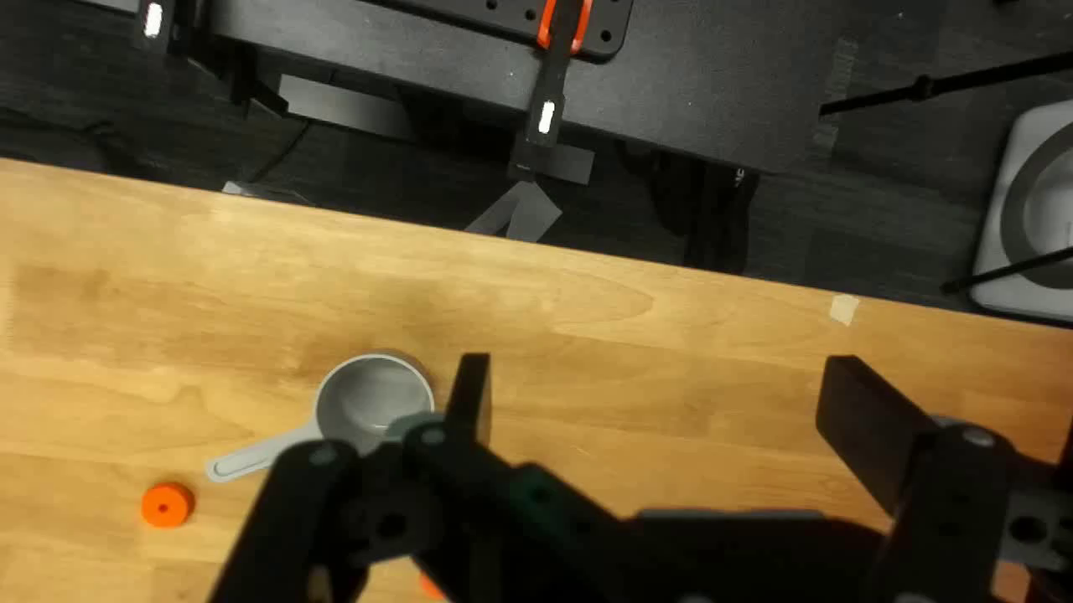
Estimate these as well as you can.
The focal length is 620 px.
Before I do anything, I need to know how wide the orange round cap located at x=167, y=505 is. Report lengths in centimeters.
3.8cm
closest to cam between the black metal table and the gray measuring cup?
The black metal table
